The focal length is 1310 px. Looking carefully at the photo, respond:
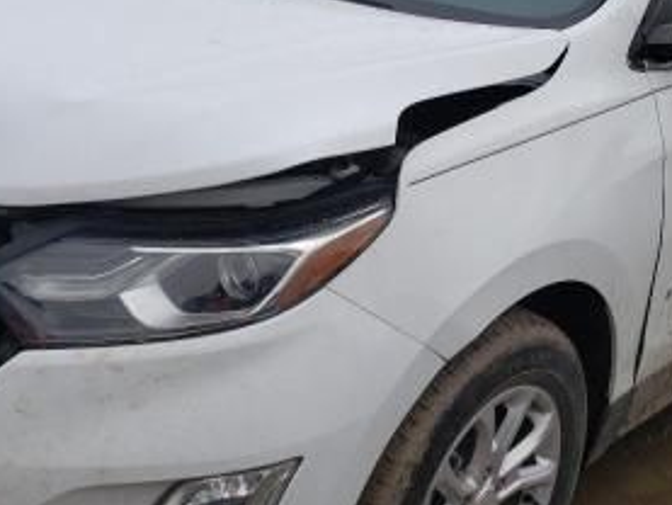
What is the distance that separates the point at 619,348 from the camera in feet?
9.49

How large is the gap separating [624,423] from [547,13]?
3.24ft

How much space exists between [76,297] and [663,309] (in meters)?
1.49

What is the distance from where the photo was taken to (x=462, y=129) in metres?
2.41

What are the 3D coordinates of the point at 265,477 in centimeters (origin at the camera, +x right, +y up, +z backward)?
(-11, -36, -211)

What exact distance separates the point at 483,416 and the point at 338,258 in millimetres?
565

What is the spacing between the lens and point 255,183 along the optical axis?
2.13 meters

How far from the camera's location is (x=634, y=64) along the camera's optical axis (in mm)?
2828

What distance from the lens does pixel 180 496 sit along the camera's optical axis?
6.89ft

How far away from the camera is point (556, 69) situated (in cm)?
264

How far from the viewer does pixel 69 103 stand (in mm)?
2114

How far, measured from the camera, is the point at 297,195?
2.16 metres

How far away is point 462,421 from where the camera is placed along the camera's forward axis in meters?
2.42

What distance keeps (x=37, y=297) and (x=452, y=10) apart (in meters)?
1.23

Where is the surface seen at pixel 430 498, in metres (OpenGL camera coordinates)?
(0.18, -0.47, -2.51)

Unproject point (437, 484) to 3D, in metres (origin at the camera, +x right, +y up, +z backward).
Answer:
(0.20, -0.44, -2.49)

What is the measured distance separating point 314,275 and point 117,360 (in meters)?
0.34
